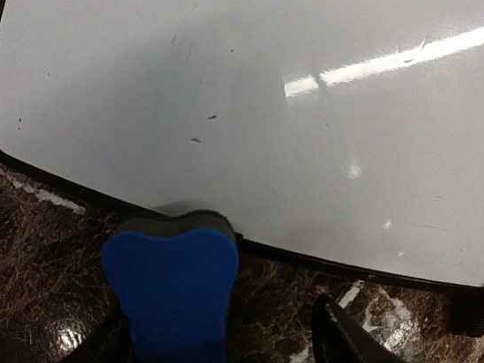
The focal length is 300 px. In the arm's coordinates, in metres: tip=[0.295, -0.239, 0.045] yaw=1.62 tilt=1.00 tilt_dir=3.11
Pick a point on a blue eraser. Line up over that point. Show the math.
Blue eraser: at (170, 285)
Where the gripper would land: (227, 312)
Offset right in the picture ≈ -0.019 m
Offset up in the picture ≈ 0.006 m
Picture right, in the arm's axes = (cos(yaw), sin(yaw)) = (cos(1.62), sin(1.62)) = (-0.049, 0.999)
Picture up, in the arm's axes = (-sin(yaw), cos(yaw)) = (-0.999, -0.049)
Move = offset right · picture right + offset up · picture up = -0.019 · (-0.049, 0.999) + 0.006 · (-0.999, -0.049) = (-0.005, -0.019) m
Target = tip + move = (0.295, -0.239) + (-0.005, -0.019) = (0.290, -0.258) m
Length of the move = √((-0.005)² + (-0.019)²) = 0.01965 m
Lined up already (within 0.02 m)? 0.01965 < 0.02, so yes
